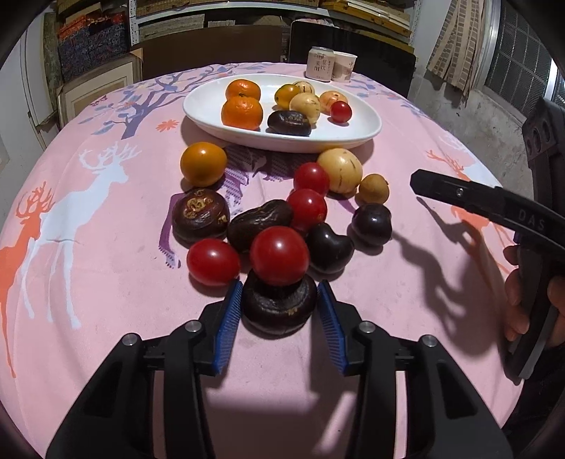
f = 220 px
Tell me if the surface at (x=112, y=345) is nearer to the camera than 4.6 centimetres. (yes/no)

No.

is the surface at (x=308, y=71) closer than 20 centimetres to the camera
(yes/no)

No.

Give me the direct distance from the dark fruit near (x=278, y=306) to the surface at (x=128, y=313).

9.5 centimetres.

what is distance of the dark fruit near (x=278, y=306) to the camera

10.4 centimetres.

